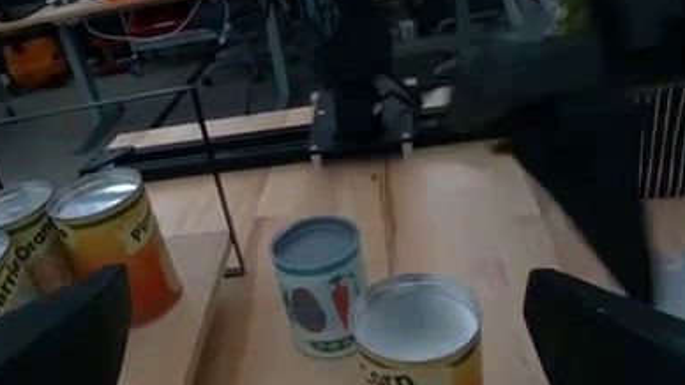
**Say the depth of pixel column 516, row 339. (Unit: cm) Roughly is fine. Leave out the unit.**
42

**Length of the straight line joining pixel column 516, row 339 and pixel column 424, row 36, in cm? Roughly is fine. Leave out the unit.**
304

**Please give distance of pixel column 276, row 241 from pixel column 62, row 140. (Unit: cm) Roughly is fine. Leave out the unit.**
362

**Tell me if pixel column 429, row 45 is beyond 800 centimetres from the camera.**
no

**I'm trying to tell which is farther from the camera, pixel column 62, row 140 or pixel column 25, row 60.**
pixel column 25, row 60

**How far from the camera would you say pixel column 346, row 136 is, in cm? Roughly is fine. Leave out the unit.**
71

